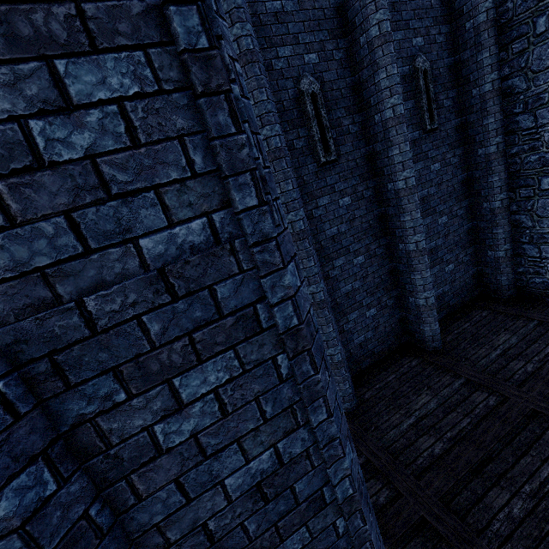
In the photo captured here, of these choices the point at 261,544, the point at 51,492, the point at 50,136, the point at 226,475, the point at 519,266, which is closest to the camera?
the point at 50,136

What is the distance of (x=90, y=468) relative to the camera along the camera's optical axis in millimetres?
1339

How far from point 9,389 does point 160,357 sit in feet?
1.90

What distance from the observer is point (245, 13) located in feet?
14.1

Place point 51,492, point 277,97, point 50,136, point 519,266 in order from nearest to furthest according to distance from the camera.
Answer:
1. point 50,136
2. point 51,492
3. point 277,97
4. point 519,266

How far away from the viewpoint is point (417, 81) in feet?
22.3

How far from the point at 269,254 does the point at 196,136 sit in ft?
2.28

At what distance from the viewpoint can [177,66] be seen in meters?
1.26

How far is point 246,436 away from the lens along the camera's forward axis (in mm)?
1667

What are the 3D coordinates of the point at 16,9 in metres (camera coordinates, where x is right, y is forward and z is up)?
(-0.96, 1.03, 0.99)

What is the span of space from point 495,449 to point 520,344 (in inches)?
127

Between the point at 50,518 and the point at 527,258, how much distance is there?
10.7 metres

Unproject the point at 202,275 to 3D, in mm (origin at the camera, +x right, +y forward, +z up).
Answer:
(-373, 1429, -7)

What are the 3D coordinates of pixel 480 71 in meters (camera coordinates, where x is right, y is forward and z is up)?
(5.19, 6.91, 5.10)

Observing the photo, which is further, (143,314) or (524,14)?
(524,14)

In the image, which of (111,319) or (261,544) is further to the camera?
(261,544)

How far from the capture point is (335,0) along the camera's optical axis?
225 inches

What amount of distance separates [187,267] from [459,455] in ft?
19.4

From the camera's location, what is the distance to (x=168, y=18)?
1.21 meters

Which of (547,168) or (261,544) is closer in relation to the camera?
(261,544)

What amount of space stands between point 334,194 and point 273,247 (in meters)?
5.28

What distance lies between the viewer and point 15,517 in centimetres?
108

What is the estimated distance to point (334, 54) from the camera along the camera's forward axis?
19.3 ft
